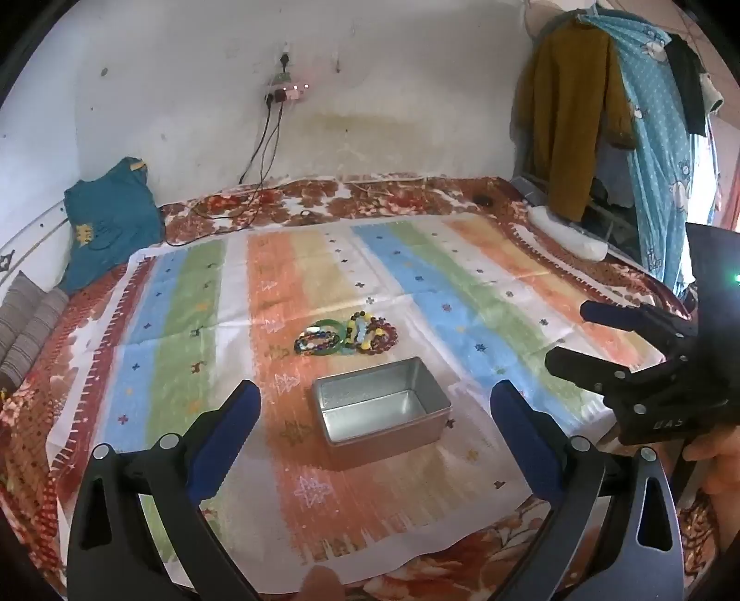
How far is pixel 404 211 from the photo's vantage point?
3.309ft

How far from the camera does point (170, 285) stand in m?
0.55

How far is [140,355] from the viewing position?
375 mm

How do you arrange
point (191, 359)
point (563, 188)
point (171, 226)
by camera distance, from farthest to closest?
point (563, 188) > point (171, 226) > point (191, 359)

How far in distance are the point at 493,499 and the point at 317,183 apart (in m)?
1.11

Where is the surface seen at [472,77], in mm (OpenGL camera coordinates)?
(452, 1051, -943)

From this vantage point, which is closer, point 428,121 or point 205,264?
point 205,264

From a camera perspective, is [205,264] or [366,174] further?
[366,174]

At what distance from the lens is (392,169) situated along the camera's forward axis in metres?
1.15

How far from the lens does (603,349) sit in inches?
18.37

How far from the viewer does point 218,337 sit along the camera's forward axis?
17.18 inches

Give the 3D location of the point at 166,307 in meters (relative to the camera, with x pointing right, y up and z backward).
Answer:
(-0.442, -0.005, -0.486)

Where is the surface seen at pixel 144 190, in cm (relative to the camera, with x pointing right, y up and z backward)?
(-90.1, 44.7, -76.6)

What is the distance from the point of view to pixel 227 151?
0.88 metres

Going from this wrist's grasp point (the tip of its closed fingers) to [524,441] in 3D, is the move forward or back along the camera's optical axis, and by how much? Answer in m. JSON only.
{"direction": "back", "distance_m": 0.054}

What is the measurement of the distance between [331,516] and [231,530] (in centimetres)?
11.2

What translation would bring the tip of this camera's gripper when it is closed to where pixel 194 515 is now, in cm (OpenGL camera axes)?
(-4.2, -1.4, 8.8)

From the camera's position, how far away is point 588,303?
19.5 cm

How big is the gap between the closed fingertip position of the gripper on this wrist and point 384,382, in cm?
24.1

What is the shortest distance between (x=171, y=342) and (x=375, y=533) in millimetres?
445

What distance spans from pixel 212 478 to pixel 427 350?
16.32 inches

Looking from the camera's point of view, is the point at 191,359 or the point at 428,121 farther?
the point at 428,121

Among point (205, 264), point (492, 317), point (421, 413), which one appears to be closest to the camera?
point (421, 413)

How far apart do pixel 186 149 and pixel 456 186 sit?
1179mm

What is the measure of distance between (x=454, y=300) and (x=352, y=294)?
21.4 cm

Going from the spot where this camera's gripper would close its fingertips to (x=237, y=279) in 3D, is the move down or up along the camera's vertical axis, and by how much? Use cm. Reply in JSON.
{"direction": "up", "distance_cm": 9.1}

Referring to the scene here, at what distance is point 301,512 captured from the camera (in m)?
0.23
